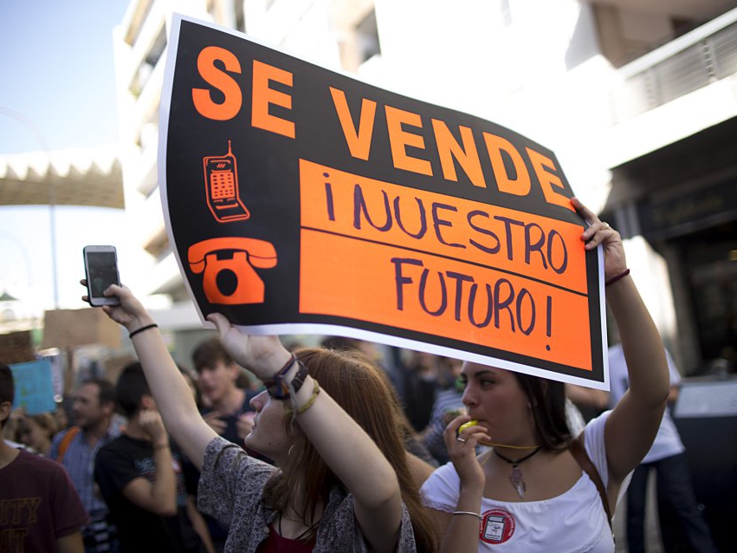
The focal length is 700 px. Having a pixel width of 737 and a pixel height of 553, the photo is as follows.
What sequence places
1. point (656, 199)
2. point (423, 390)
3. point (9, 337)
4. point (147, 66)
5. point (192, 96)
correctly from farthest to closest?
point (147, 66) → point (656, 199) → point (423, 390) → point (9, 337) → point (192, 96)

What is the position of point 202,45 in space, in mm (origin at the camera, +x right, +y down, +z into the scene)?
(-400, -555, 1685)

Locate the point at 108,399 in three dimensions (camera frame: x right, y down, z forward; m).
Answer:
(-1.84, 0.87, 4.98)

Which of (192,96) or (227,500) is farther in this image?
(227,500)

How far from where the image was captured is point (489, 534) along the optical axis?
6.91ft

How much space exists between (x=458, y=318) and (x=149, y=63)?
32.5m

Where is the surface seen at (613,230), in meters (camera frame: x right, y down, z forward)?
(0.74, -0.14, 2.11)

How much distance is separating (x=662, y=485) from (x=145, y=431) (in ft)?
11.1

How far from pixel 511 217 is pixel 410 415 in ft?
22.7

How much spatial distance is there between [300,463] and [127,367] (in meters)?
2.33

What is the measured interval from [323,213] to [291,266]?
0.17 m

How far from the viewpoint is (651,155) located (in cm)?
1142

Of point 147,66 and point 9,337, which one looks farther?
point 147,66

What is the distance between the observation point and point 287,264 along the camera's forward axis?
5.10ft

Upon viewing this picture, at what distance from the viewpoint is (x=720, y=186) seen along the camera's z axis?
11145mm

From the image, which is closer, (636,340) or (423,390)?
(636,340)

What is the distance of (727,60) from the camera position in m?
10.2

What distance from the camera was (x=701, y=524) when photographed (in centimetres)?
451

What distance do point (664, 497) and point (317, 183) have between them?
4.04 metres

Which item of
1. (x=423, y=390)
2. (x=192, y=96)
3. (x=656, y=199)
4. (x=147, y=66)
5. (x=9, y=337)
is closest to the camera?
(x=192, y=96)

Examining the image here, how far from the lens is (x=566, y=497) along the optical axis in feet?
6.97

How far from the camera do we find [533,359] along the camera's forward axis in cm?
184

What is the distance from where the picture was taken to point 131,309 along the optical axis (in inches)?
79.4
